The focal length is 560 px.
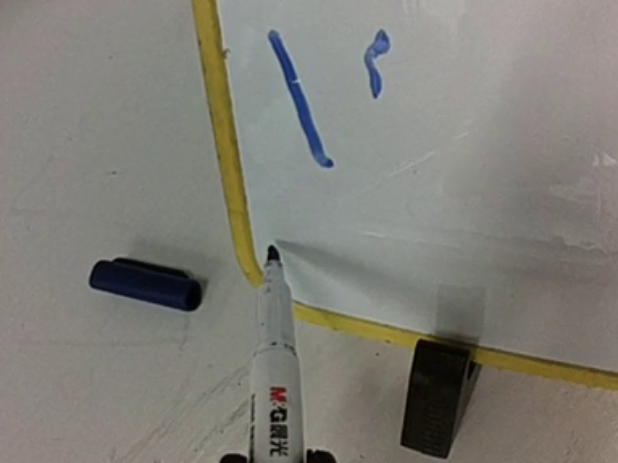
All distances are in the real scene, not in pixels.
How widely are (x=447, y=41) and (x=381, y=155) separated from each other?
0.029 metres

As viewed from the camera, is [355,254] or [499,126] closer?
[499,126]

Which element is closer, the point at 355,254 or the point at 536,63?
the point at 536,63

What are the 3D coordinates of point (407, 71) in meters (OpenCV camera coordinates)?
(0.019, -0.030, 0.103)

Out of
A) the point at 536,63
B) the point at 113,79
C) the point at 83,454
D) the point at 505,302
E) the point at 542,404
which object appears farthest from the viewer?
the point at 113,79

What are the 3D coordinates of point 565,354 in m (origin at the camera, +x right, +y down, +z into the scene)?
(0.064, 0.031, 0.126)

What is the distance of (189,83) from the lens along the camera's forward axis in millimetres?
237

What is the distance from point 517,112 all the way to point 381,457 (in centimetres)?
10.4

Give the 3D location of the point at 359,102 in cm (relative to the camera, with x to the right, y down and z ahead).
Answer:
(1.0, -2.6, 11.1)

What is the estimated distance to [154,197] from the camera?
21.4 centimetres

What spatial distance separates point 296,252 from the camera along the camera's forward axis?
143mm

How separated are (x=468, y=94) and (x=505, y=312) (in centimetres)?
5.5

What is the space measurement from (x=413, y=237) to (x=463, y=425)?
0.063 m

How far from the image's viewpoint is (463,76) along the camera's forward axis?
9.9cm

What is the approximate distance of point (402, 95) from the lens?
106mm

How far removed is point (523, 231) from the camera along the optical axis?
11.2cm

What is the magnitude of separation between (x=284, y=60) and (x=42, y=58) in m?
0.232

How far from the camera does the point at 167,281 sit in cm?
18.7

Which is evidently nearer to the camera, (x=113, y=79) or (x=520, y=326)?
(x=520, y=326)

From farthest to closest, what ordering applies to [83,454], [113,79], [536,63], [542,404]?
[113,79]
[83,454]
[542,404]
[536,63]

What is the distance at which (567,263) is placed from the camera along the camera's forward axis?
0.113 meters

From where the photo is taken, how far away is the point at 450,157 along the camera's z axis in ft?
0.360
